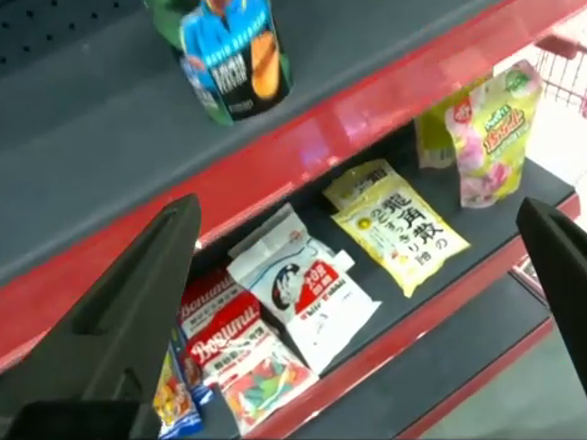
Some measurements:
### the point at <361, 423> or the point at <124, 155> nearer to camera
point at <124, 155>

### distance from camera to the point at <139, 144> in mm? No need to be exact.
279

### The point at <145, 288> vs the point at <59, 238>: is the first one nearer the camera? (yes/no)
yes

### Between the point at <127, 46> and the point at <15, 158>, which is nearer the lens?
point at <15, 158>

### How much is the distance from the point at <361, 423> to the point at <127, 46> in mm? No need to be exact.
810

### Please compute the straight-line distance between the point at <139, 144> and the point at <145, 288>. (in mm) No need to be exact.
212

